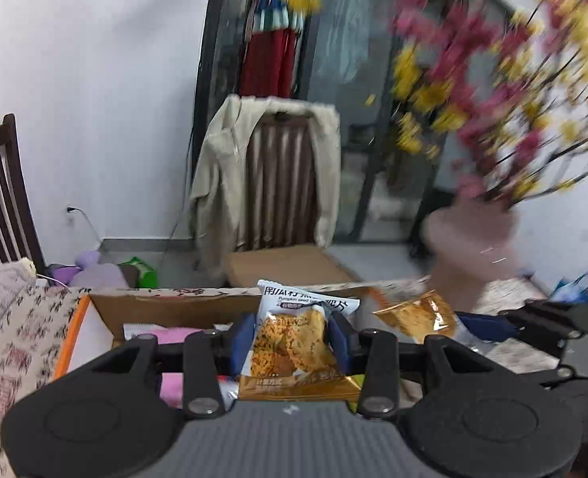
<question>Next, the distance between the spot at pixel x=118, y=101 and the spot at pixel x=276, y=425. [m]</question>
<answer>1.574 metres.</answer>
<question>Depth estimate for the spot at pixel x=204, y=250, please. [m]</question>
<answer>1.097 metres.</answer>
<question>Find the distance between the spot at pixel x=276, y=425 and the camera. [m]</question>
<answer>0.052 metres.</answer>
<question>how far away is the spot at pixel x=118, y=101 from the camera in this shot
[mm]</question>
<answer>1167 millimetres.</answer>
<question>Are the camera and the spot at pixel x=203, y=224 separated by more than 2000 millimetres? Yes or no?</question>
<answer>No.</answer>
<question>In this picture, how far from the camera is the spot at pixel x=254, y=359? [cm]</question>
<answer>12.2 centimetres.</answer>
